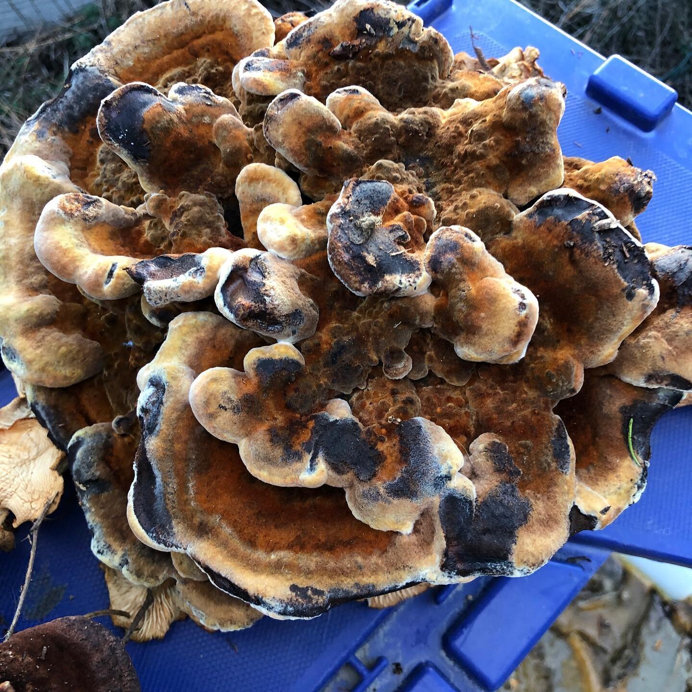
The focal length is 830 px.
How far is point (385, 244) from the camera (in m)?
0.313
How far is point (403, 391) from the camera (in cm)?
33.6
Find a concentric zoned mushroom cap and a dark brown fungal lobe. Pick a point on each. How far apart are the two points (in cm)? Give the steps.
Concentric zoned mushroom cap: at (325, 513), depth ≈ 33.5 cm
Dark brown fungal lobe: at (425, 140), depth ≈ 35.1 cm
Gap in the image plane ≈ 16.1 cm
Depth gap = 35.1 - 33.5 = 1.6 cm
Straight-line distance = √(gap in the image plane² + depth gap²) = √(16.1² + 1.6²) = 16.2 cm
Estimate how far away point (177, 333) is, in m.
0.332
